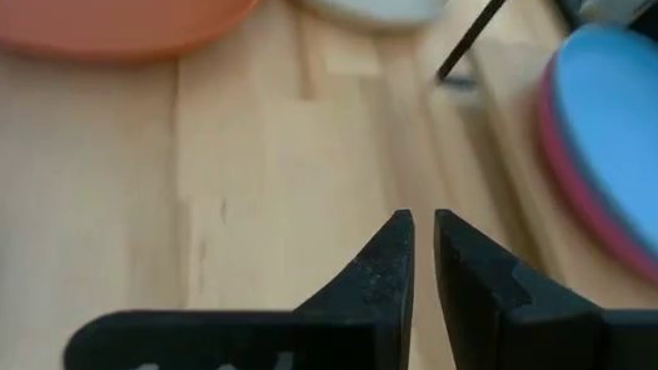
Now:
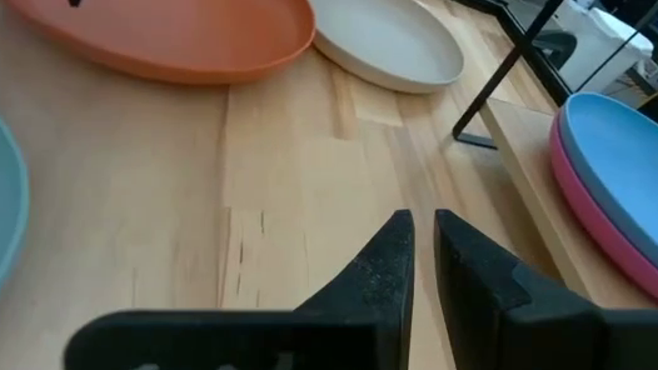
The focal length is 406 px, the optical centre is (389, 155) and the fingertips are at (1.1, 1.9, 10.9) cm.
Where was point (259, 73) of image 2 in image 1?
[210, 38]
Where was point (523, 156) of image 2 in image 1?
[509, 108]
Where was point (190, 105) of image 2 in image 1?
[135, 83]
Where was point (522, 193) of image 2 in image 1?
[504, 154]
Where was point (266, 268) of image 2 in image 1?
[230, 262]
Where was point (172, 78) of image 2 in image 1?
[106, 59]
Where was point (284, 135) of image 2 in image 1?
[244, 105]
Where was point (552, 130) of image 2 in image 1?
[543, 76]
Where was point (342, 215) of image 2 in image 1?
[310, 193]
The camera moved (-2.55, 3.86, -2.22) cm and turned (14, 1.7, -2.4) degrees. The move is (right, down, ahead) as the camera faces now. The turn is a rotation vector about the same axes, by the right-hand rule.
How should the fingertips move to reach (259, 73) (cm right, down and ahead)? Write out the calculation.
In image 1: (210, 38)
Lens distortion: small
Corrected for the turn = (210, 38) rotated by (-14, -1.7, 2.4) degrees = (206, 132)
Shift in y = 132 - 73 = 59 px
Pixels from centre = 132 - 155 = -23 px
Depth = (focal length · move down - pixels from centre · move ahead) / shift = (406 · 3.86 - (-23) · (-2.22)) / 59 = (1567.16 - 51.06) / 59 = 1516.1 / 59 = 25.7 cm
Right of the camera = (x - centre x) · depth / focal length = (259 - 389) · 25.7 / 406 = -8.2 cm
Down from the camera = (y - centre y) · depth / focal length = (73 - 155) · 25.7 / 406 = -5.2 cm
From the fingertips = (right, down, depth) - fingertips = (-8.2, -5.2, 25.7) - (1.1, 1.9, 10.9) = (-9.3, -7.1, 14.8) cm
Between the fingers? no
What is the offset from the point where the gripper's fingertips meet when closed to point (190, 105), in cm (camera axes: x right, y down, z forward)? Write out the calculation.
In image 1: (135, 83)
Lens distortion: small
Corrected for the turn = (135, 83) rotated by (-14, -1.7, 2.4) degrees = (123, 172)
Shift in x = 123 - 190 = -67 px
Pixels from centre = 123 - 389 = -266 px
Depth = (focal length · move right - pixels from centre · move ahead) / shift = (406 · (-2.55) - (-266) · (-2.22)) / (-67) = (-1035.3 - 590.52) / (-67) = -1625.82 / (-67) = 24.3 cm
Right of the camera = (x - centre x) · depth / focal length = (190 - 389) · 24.3 / 406 = -11.9 cm
Down from the camera = (y - centre y) · depth / focal length = (105 - 155) · 24.3 / 406 = -3.0 cm
From the fingertips = (right, down, depth) - fingertips = (-11.9, -3.0, 24.3) - (1.1, 1.9, 10.9) = (-13.0, -4.9, 13.4) cm
Between the fingers? no
